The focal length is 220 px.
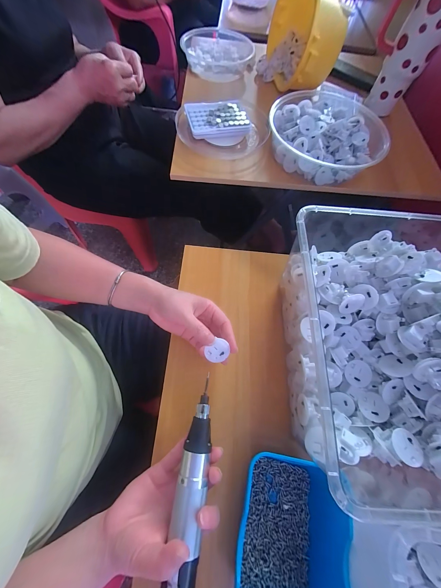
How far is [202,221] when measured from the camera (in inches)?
28.46

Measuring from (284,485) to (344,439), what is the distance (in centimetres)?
10.3

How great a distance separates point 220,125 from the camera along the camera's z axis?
18.93 inches

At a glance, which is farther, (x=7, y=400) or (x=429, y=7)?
(x=429, y=7)

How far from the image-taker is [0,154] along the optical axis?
50.5cm

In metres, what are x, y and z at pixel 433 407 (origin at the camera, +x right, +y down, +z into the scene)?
(0.242, 0.130, 0.253)

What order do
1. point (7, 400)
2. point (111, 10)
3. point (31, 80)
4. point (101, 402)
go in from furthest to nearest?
point (111, 10) → point (31, 80) → point (101, 402) → point (7, 400)

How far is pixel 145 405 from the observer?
0.443 metres

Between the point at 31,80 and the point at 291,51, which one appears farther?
the point at 291,51

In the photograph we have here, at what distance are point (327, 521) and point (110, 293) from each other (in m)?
0.386

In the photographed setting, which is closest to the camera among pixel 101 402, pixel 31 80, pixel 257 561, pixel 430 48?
pixel 257 561

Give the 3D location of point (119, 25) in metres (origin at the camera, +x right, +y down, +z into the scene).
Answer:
(-0.498, -1.323, 1.100)

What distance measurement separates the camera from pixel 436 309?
0.914 ft

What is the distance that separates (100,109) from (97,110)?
1.7cm

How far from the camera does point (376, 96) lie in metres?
0.624

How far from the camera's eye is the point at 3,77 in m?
0.458

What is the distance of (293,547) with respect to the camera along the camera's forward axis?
0.842 feet

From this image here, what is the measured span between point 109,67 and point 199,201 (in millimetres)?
330

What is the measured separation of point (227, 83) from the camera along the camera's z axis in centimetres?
63.4

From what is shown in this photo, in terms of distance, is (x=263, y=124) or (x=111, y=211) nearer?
(x=263, y=124)

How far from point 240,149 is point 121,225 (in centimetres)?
54.7

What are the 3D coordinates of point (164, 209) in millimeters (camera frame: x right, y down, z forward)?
(-167, -253, 669)

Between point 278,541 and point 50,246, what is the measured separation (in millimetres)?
464
